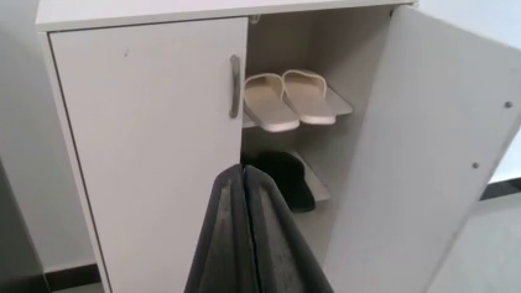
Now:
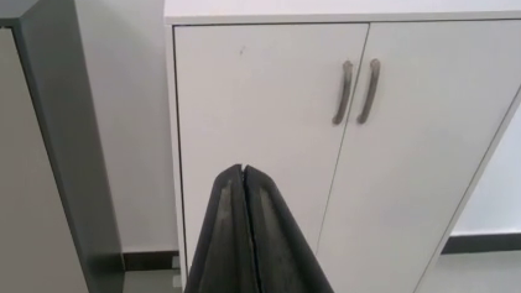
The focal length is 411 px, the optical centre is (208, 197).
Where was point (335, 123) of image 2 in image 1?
[232, 116]
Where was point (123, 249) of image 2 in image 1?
[44, 268]
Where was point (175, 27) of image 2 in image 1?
[50, 34]
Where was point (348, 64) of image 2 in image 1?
[235, 58]
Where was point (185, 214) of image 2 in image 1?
[96, 226]
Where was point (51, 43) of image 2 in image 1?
out of view
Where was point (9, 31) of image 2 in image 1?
out of view
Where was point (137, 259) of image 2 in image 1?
[64, 276]
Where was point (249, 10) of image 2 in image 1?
[127, 11]
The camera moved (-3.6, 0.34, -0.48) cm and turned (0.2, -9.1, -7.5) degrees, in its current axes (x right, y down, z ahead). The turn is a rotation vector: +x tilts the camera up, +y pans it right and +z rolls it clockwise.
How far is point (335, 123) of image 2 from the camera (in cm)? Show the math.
In image 1: (232, 116)
Lens distortion: small
Without the rotation = (232, 116) rotated by (-0.2, 9.1, 7.5) degrees = (309, 124)
Disparity in x = 309 - 335 = -26 px
Pixels from centre = 309 - 208 = 101 px
Depth = (focal length * move right - pixels from centre * move ahead) / disparity = (411 * (-3.6) - 101 * (-0.48)) / (-26) = (-1479.6 - (-48.48)) / (-26) = -1431.12 / (-26) = 55.0 cm
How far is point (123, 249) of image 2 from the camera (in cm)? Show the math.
In image 1: (44, 268)
Lens distortion: small
Without the rotation = (44, 268) rotated by (-0.2, 9.1, 7.5) degrees = (108, 249)
Disparity in x = 108 - 123 = -15 px
Pixels from centre = 108 - 208 = -100 px
Depth = (focal length * move right - pixels from centre * move ahead) / disparity = (411 * (-3.6) - (-100) * (-0.48)) / (-15) = (-1479.6 - 48) / (-15) = -1527.6 / (-15) = 101.8 cm
